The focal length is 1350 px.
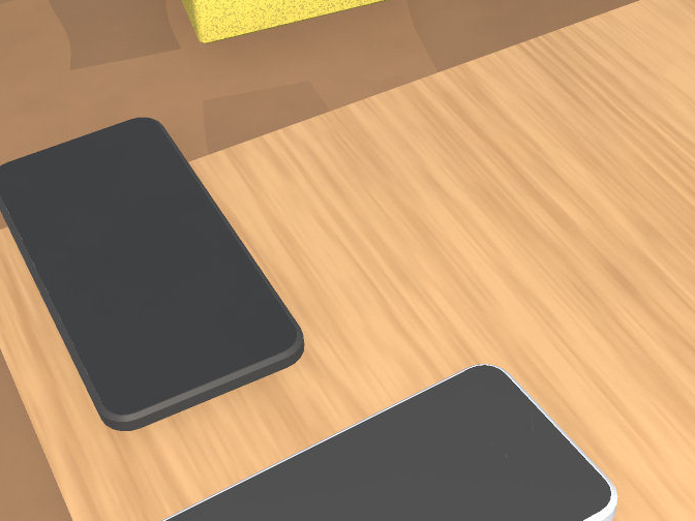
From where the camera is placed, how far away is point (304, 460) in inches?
16.97

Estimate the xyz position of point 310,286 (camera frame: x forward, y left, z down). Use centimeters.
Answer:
(50.0, 1.4, 1.0)

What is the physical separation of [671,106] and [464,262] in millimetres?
126

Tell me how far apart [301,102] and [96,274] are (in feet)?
0.44

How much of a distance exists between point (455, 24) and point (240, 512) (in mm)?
288

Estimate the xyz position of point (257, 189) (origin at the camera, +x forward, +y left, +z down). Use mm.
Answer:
(543, 36, -29)

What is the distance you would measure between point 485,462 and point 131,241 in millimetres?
168

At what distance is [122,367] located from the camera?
18.32 inches

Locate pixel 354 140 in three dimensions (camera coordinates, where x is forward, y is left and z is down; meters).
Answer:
(0.562, -0.003, -0.050)

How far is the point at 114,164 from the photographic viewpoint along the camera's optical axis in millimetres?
547

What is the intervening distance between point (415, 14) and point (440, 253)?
6.46 inches

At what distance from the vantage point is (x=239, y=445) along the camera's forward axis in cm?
44.8

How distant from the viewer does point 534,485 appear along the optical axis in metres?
0.42

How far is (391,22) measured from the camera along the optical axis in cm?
62.6

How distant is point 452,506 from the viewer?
0.41 m

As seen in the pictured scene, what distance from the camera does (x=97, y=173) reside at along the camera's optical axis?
0.54 m

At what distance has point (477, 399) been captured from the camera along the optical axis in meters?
0.45

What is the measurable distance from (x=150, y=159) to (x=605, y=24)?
216 mm
